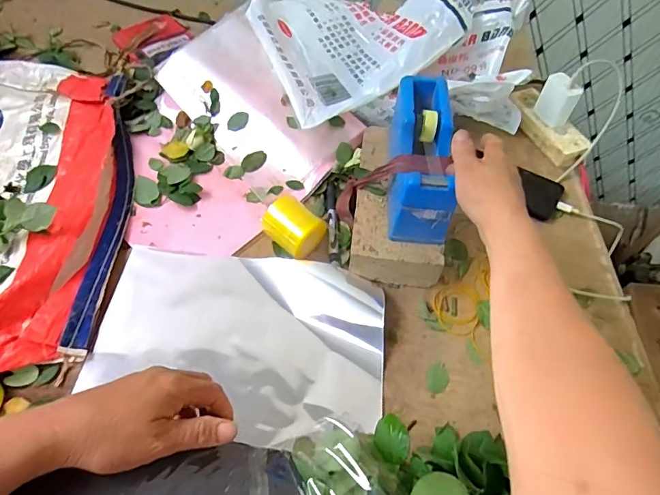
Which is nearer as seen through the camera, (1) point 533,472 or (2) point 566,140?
(1) point 533,472

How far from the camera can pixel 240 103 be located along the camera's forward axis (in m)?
0.647

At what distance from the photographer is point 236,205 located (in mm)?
594

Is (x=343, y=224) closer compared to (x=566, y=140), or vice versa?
(x=343, y=224)

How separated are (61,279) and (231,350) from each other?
215 millimetres

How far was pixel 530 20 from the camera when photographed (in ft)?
3.583

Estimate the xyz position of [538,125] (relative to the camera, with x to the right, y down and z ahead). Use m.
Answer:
(0.332, -0.194, 0.673)

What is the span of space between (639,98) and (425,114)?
46.48 inches

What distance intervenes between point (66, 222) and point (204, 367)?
0.250 m

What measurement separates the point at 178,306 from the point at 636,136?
60.99 inches

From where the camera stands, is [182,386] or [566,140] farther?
[566,140]

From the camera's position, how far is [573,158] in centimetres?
64.5

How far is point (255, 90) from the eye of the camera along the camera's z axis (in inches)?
25.40

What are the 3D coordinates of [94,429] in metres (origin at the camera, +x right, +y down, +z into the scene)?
(-0.147, 0.114, 0.265)

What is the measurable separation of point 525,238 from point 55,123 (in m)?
0.667

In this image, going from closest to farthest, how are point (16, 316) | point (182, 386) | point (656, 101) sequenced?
point (182, 386)
point (16, 316)
point (656, 101)

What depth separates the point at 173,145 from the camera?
2.094 ft

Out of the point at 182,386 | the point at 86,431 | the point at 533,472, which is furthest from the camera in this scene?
the point at 182,386

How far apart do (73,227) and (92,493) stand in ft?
1.097

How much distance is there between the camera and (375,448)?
363 mm

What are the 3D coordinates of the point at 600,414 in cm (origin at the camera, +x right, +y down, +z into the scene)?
(13.5, 8.3, 21.1)

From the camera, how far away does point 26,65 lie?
71.6 cm

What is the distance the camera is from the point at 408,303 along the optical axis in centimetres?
52.9
